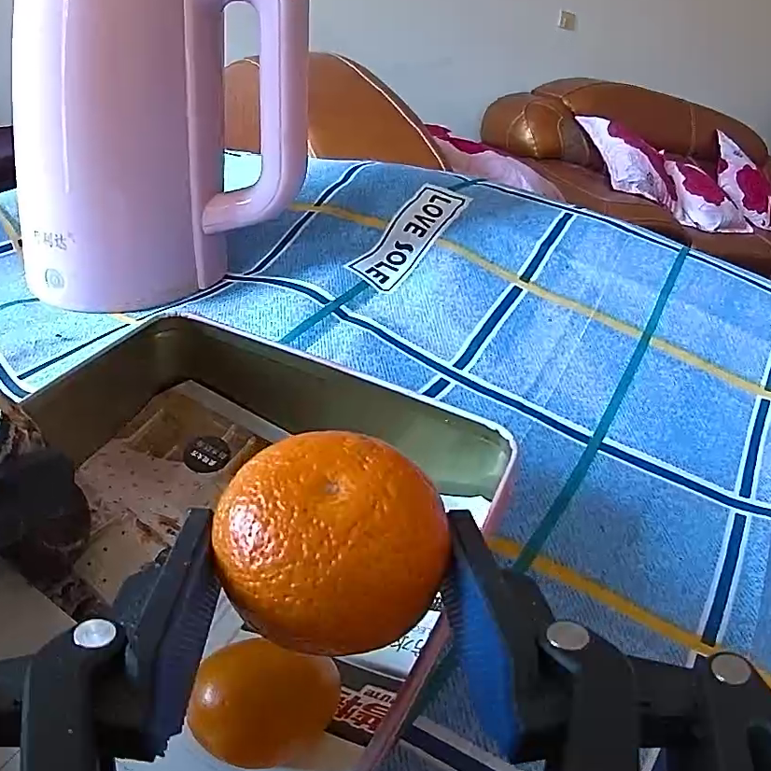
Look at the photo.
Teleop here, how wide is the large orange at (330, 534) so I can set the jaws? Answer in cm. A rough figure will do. 4 centimetres.
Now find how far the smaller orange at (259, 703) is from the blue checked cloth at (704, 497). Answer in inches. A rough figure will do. 8 inches.
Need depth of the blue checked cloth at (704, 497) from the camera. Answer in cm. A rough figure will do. 20 centimetres.
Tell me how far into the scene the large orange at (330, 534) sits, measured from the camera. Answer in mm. 97 millimetres.
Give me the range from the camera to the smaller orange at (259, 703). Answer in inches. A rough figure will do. 5 inches.
